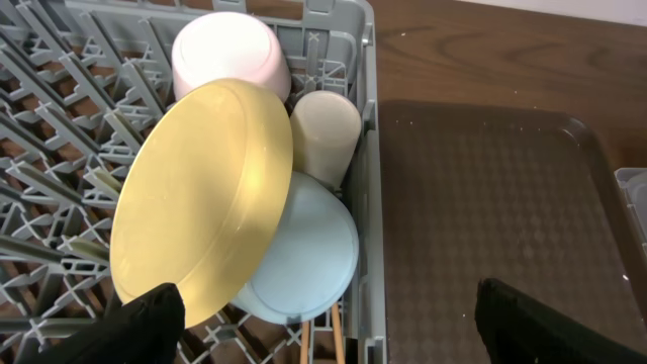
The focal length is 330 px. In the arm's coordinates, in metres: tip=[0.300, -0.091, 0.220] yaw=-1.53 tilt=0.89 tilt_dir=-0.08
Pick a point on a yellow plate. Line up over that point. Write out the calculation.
Yellow plate: at (205, 190)
Going straight down, the gripper lands at: (294, 317)
Gap right in the picture ≈ -0.058 m
Gap up in the picture ≈ 0.067 m
Picture right, in the arm's axes = (cos(yaw), sin(yaw)) = (cos(-1.53), sin(-1.53)) = (0.041, -0.999)
Picture up, in the arm's axes = (-sin(yaw), cos(yaw)) = (0.999, 0.041)
Move = gap right · picture right + gap up · picture up = -0.058 · (0.041, -0.999) + 0.067 · (0.999, 0.041) = (0.065, 0.061) m
Target = tip + move = (0.300, -0.091) + (0.065, 0.061) = (0.365, -0.030) m
Distance to move = √(0.065² + 0.061²) = 0.089 m
Lined up before moving (within 0.02 m)? 0.089 ≥ 0.02, so no
